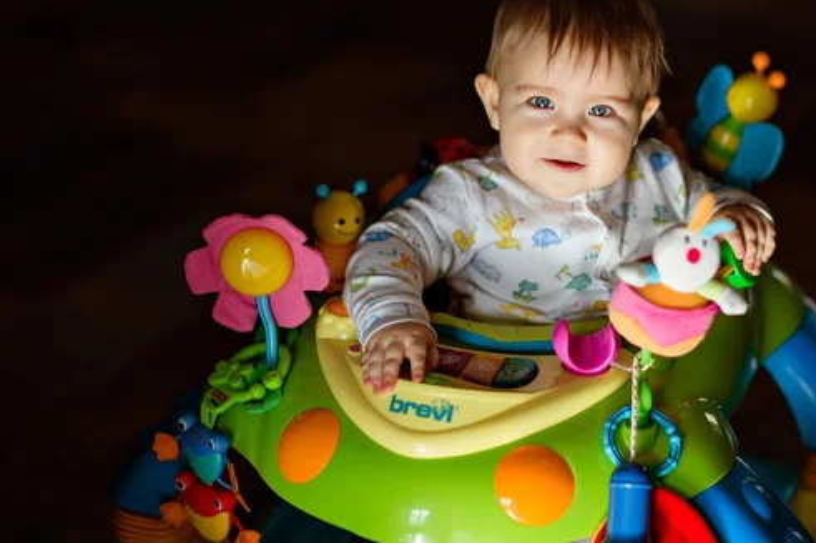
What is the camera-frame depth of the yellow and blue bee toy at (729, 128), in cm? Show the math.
Edge pixels: (753, 53), (753, 183)
Actual span across the line of sight ≈ 13.8 cm
Span in pixels = 183 - 53 = 130 px
Focal length ≈ 1240 px
Distance = focal length * actual span / span in pixels = 1240 * 13.8 / 130 = 131.6 cm
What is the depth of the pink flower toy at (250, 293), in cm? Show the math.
Edge pixels: (259, 216), (259, 409)
Actual span across the line of sight ≈ 15.7 cm
Span in pixels = 409 - 216 = 193 px
Distance = focal length * actual span / span in pixels = 1240 * 15.7 / 193 = 100.9 cm
